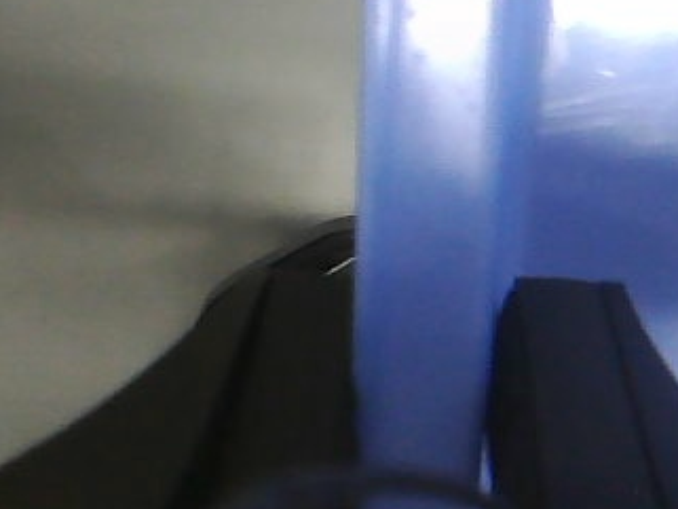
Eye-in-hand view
1. Need to know if the spot at pixel (x=60, y=146) is further from the camera than the spot at pixel (x=529, y=505). Write 1 for yes and 0 for no.
1
2. Camera distance of the spot at pixel (x=465, y=49)?
9.5 cm
3. Estimate depth: the spot at pixel (x=539, y=429).
8.5 cm
4. I'm wondering how far the spot at pixel (x=235, y=442) is from the spot at pixel (x=341, y=427).
0.9 cm
5. Can you tell how far the spot at pixel (x=341, y=427) is from the camera?
9.0 cm
6. how far away is the spot at pixel (x=575, y=372) from the camera in this shot
9.3 cm
7. What's the camera's distance to the spot at pixel (x=235, y=442)?
8.6 cm
8. Taking depth into account, what's the distance between the spot at pixel (x=465, y=49) and the spot at pixel (x=539, y=429)?
3.5 cm
